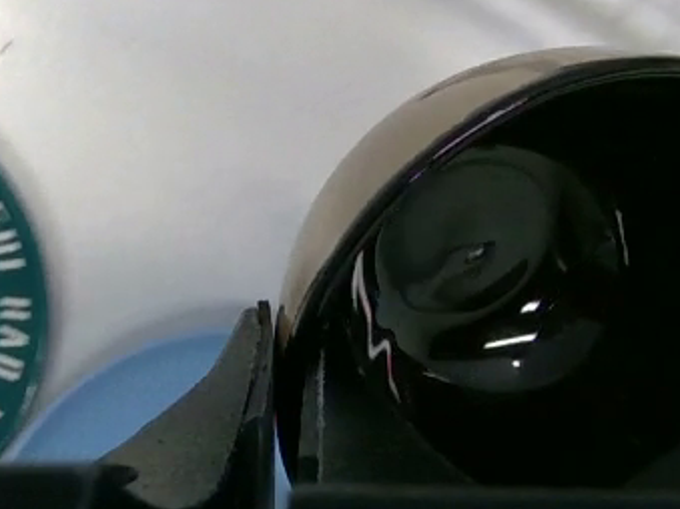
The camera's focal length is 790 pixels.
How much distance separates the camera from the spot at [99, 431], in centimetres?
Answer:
Roughly 35 centimetres.
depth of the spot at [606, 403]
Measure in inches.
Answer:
The depth is 7 inches.
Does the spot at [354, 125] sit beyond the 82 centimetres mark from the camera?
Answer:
No
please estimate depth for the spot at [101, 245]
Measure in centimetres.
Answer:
The spot at [101, 245] sits about 35 centimetres away.
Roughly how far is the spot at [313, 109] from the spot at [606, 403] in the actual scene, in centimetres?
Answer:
About 24 centimetres, straight-line.
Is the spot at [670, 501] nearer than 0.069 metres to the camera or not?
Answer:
Yes
